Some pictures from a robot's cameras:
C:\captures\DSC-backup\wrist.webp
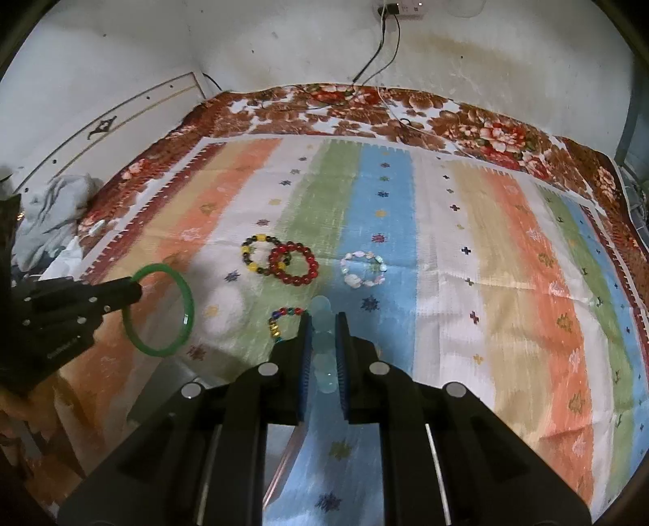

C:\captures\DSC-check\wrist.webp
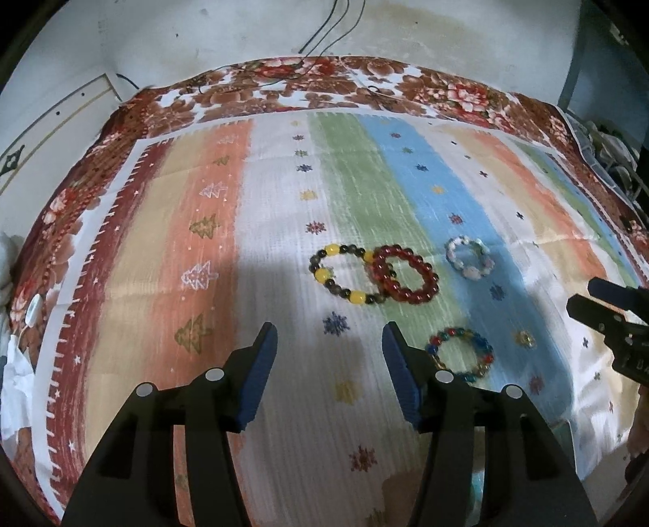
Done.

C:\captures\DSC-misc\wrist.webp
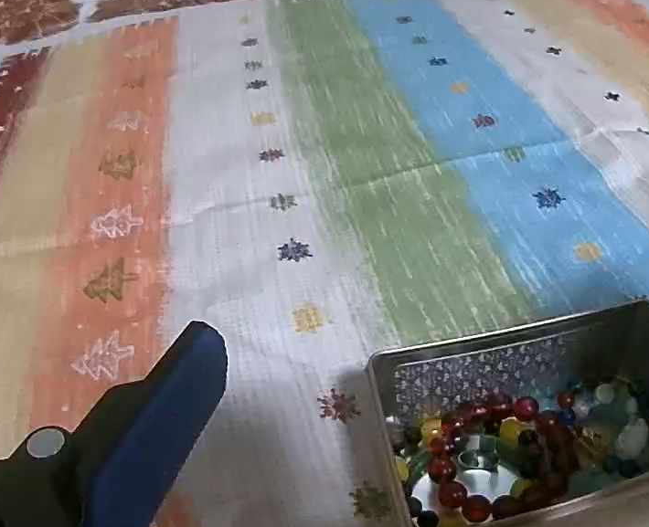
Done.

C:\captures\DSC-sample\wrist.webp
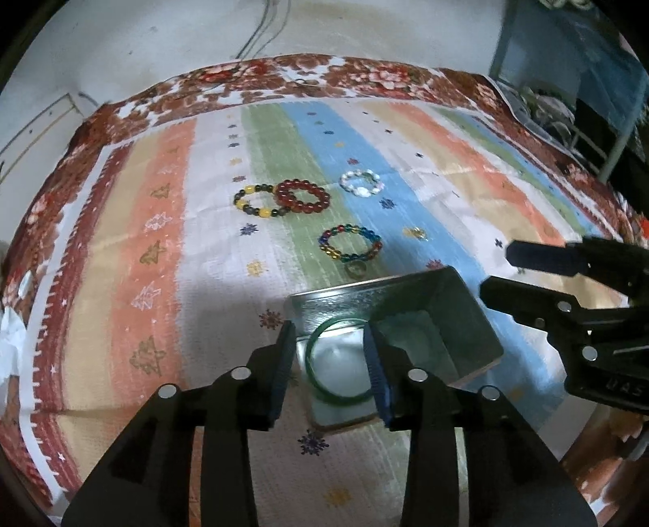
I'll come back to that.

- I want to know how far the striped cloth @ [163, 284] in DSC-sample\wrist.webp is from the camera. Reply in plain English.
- The striped cloth @ [163, 284] in DSC-sample\wrist.webp has a depth from the camera of 0.23 m.
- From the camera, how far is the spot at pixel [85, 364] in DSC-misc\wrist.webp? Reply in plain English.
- From the look of it, the spot at pixel [85, 364] in DSC-misc\wrist.webp is 0.32 m from the camera.
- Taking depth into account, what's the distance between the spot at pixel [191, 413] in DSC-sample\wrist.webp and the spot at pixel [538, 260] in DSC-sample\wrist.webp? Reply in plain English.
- The real-world distance between the spot at pixel [191, 413] in DSC-sample\wrist.webp and the spot at pixel [538, 260] in DSC-sample\wrist.webp is approximately 0.19 m.
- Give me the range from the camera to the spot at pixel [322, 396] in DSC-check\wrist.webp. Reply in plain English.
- The distance between the lens and the spot at pixel [322, 396] in DSC-check\wrist.webp is 0.18 m.
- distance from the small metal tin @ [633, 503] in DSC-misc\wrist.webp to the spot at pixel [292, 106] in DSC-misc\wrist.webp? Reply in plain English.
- The small metal tin @ [633, 503] in DSC-misc\wrist.webp and the spot at pixel [292, 106] in DSC-misc\wrist.webp sit about 0.43 m from each other.
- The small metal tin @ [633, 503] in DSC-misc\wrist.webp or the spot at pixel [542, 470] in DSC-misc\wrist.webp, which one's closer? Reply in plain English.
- Of the spot at pixel [542, 470] in DSC-misc\wrist.webp and the small metal tin @ [633, 503] in DSC-misc\wrist.webp, nearest the camera position is the small metal tin @ [633, 503] in DSC-misc\wrist.webp.
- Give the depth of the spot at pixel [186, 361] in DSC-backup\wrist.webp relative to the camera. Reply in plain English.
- Seen from the camera, the spot at pixel [186, 361] in DSC-backup\wrist.webp lies at a depth of 0.25 m.
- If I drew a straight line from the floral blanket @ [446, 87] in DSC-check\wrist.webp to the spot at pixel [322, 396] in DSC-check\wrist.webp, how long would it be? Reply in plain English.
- The segment joining the floral blanket @ [446, 87] in DSC-check\wrist.webp and the spot at pixel [322, 396] in DSC-check\wrist.webp has a length of 0.94 m.
